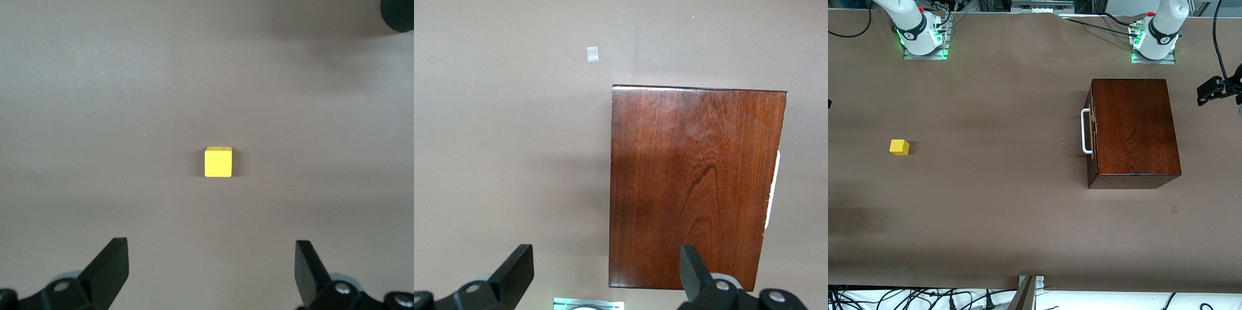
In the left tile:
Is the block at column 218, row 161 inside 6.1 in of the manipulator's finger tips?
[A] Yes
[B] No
B
